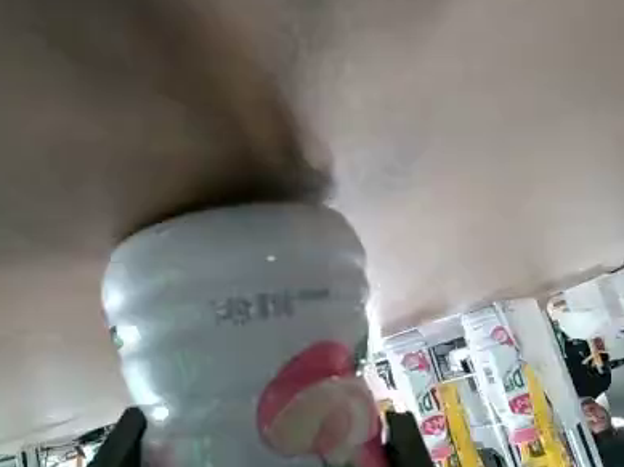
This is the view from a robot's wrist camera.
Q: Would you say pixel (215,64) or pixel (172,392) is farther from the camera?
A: pixel (172,392)
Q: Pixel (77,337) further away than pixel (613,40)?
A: Yes
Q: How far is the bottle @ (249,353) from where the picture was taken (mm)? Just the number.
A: 112
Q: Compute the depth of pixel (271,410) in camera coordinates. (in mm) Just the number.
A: 112
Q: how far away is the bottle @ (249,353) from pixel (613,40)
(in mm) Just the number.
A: 86
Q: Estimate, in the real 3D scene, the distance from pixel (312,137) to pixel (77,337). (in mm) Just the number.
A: 171
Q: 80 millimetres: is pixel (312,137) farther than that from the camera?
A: Yes
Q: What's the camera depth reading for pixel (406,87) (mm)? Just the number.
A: 106
